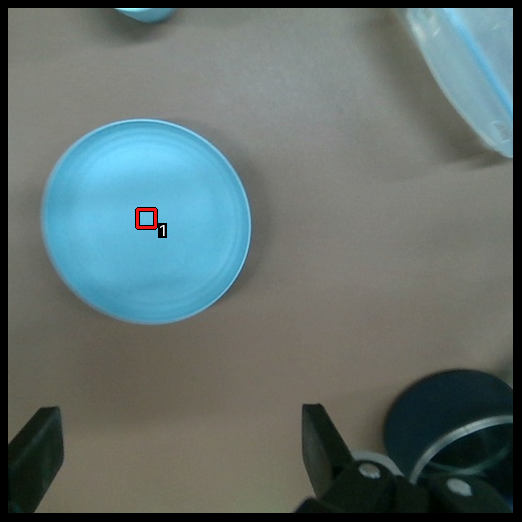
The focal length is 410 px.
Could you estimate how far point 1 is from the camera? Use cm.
40.3
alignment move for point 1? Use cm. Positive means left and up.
5.0, 7.4
